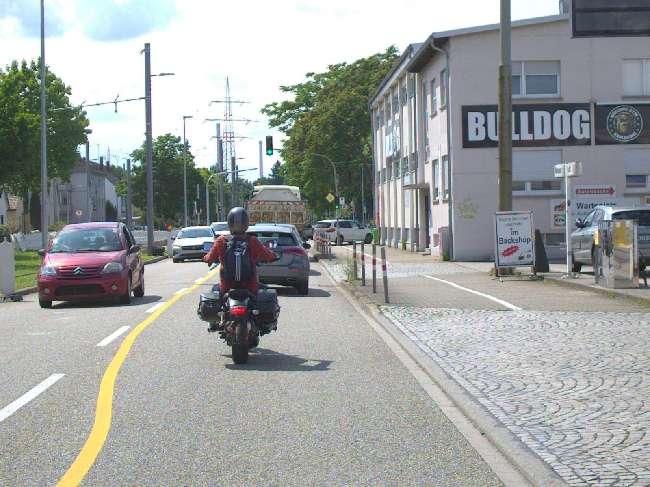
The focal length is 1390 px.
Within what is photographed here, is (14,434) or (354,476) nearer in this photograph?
(354,476)

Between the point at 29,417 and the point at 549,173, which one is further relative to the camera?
the point at 549,173

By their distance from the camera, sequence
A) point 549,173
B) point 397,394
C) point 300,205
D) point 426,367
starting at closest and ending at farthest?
point 397,394, point 426,367, point 549,173, point 300,205

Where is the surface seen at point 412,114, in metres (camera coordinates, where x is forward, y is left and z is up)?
(64.48, -4.06, 5.94)

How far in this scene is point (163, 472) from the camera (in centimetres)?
848

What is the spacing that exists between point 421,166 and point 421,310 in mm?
38383

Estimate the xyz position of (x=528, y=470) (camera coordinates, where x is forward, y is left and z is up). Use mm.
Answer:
(8557, -1249, -1385)

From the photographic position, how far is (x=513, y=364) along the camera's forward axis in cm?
1430

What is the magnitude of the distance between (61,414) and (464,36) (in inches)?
1437

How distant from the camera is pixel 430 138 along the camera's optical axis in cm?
5591

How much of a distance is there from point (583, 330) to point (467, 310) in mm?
4194

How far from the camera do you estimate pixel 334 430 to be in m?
10.3

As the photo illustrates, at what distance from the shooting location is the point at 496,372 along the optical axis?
13571 millimetres

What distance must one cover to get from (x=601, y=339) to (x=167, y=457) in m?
8.57

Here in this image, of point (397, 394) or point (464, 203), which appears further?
point (464, 203)

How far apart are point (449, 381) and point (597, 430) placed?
3.15 m

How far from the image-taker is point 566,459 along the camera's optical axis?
887cm

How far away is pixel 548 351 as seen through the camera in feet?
50.9

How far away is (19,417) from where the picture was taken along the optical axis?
35.0 ft

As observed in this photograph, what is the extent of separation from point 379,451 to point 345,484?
1.29m

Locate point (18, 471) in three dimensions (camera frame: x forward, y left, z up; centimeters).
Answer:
(846, 187, -138)

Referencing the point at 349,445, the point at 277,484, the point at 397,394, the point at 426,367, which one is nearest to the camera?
the point at 277,484

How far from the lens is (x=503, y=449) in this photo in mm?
9386
